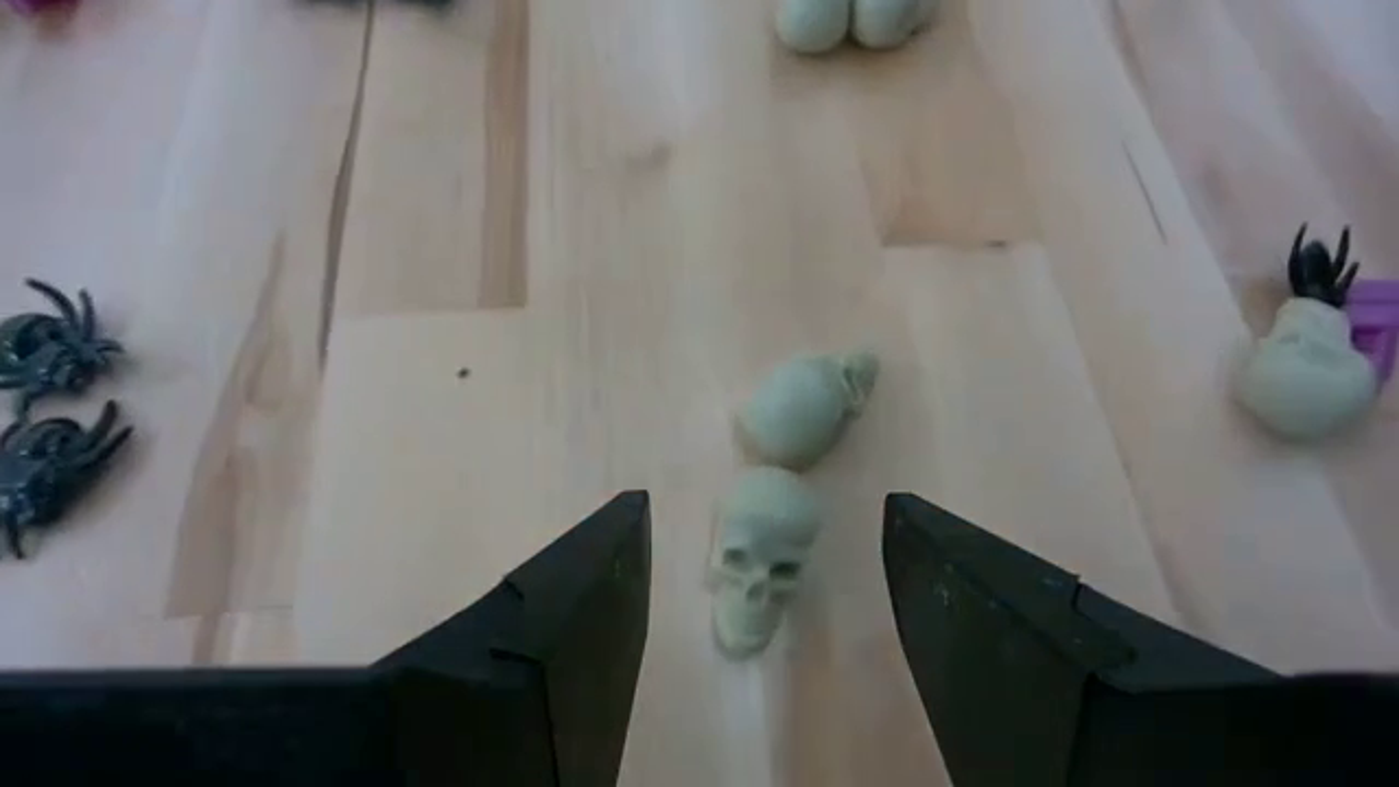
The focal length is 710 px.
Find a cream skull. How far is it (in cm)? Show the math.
Location: (770, 510)
Edges: (723, 648), (786, 471)
Span in the image = √((786 - 723)² + (648 - 471)²) = 188 px
True span ≈ 3.6 cm
Depth = focal length · true span / span in the image = 710 · 3.6 / 188 = 13.6 cm
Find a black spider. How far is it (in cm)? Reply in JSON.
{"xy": [55, 455], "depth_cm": 13.8}
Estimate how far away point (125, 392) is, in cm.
14.7
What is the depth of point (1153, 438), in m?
0.159
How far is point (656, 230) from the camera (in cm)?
17.4
